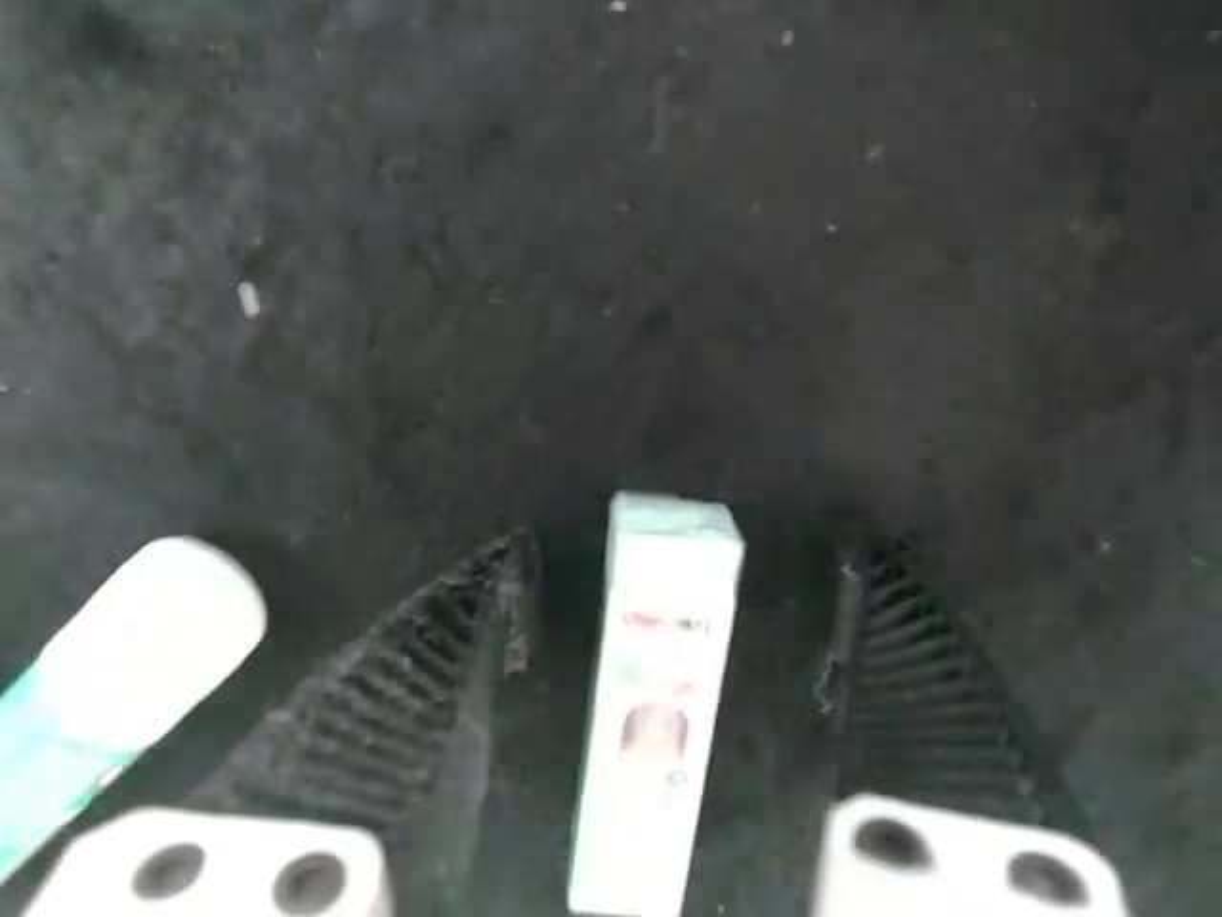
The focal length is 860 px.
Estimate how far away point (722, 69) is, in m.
0.110
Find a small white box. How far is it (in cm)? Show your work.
Location: (673, 549)
Endpoints: (592, 701), (715, 715)
Apparent size = sqrt((715 - 592)**2 + (715 - 701)**2) = 124 px
Real size ~ 1.8 cm
Depth = focal length * real size / apparent size = 860 * 1.8 / 124 = 12.5 cm
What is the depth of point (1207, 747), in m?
0.144
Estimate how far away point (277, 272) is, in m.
0.119
